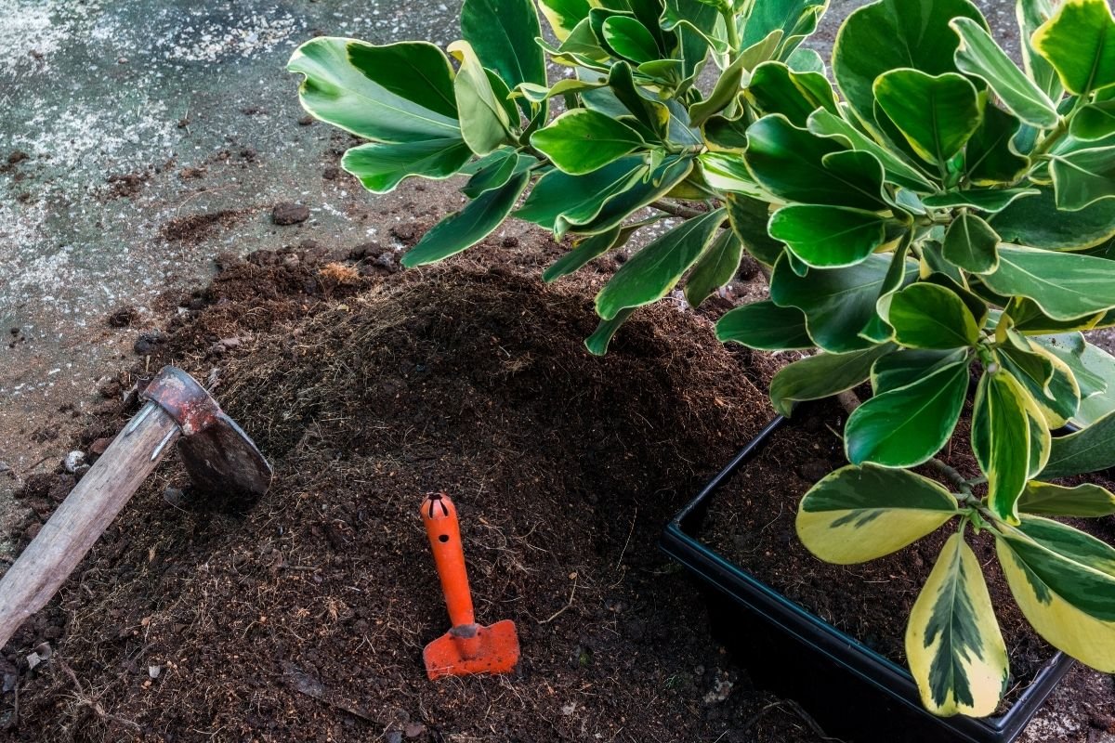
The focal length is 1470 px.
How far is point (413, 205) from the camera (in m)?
2.100
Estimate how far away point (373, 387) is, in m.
1.546
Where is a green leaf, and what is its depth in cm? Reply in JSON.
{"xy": [957, 637], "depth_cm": 117.4}
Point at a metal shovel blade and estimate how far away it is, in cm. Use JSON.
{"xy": [473, 652], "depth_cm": 136.3}
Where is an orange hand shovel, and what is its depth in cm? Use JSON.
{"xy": [459, 604], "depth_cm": 134.0}
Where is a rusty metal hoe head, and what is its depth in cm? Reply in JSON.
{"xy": [208, 437], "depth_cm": 148.3}
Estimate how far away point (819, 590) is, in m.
1.307
